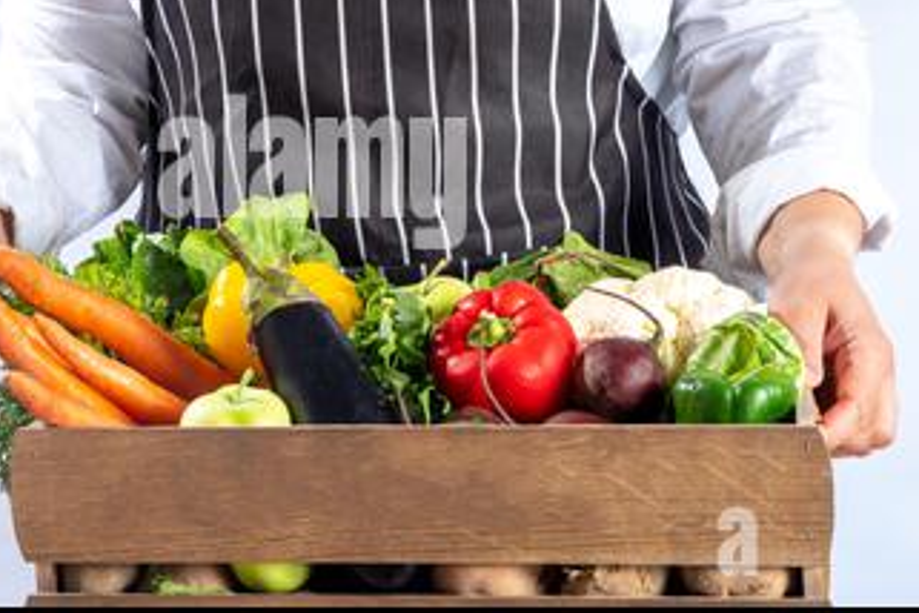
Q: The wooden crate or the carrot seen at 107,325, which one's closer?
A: wooden crate
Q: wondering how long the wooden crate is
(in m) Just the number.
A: 0.39
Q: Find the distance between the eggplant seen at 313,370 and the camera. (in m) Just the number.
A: 1.64
